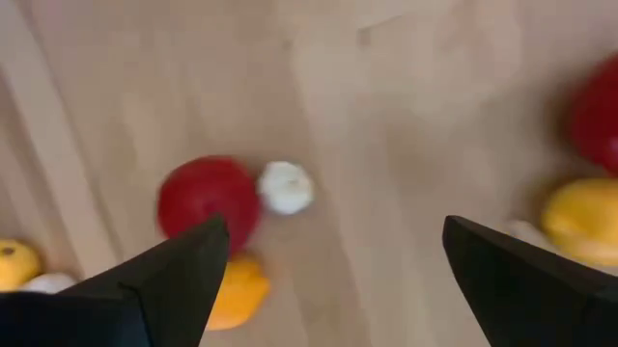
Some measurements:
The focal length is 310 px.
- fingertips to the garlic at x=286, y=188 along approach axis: 88 mm
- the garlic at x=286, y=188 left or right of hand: left
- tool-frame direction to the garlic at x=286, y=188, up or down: down
